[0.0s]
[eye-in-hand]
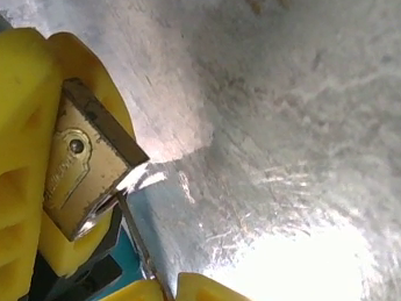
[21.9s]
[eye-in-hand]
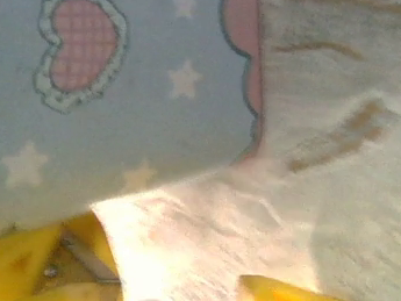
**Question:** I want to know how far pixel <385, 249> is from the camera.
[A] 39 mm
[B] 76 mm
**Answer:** [B]

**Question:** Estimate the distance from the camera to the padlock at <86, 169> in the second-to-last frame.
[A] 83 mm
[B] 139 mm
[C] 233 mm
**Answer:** [A]

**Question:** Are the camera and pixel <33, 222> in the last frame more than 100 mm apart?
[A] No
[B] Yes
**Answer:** [A]

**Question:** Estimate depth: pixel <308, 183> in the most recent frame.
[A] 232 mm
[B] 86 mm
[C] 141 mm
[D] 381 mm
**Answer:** [B]

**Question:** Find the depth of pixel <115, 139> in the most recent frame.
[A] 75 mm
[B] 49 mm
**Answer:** [A]

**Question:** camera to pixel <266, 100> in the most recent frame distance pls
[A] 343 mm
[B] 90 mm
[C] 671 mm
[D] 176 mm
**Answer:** [B]

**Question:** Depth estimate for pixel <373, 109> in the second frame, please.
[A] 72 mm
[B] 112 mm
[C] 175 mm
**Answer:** [A]

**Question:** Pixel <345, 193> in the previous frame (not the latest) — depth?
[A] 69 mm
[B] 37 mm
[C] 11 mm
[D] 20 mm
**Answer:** [A]

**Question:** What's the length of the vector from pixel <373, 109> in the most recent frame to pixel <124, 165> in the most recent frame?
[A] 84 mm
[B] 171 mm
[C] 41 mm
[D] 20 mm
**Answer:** [C]

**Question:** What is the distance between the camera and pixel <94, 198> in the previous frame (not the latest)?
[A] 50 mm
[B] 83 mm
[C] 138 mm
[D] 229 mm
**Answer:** [B]

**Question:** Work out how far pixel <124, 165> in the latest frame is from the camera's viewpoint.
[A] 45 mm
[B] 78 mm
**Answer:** [B]

